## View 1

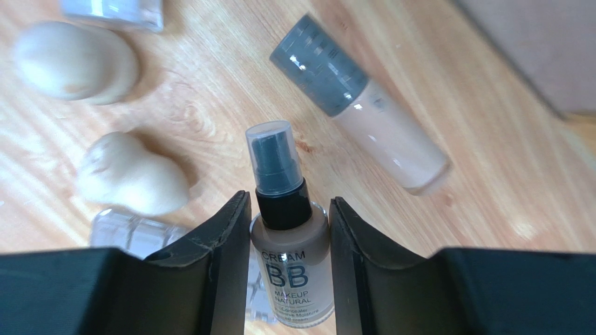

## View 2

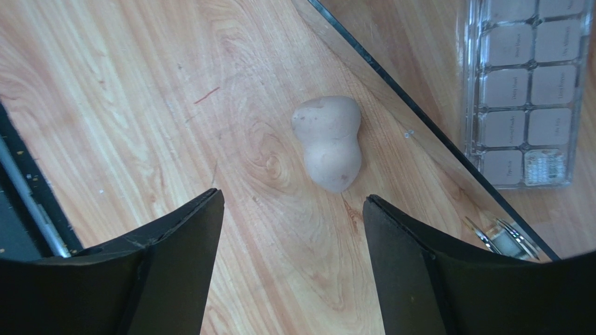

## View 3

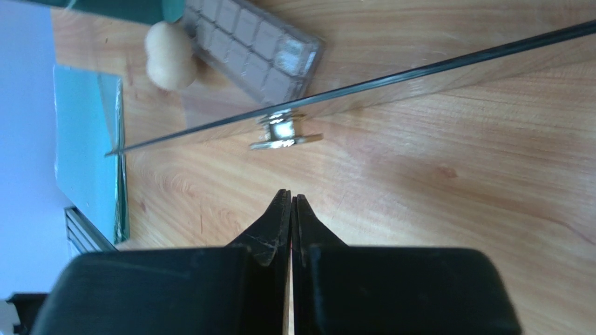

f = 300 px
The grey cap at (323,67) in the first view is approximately 2.9 centimetres in width.
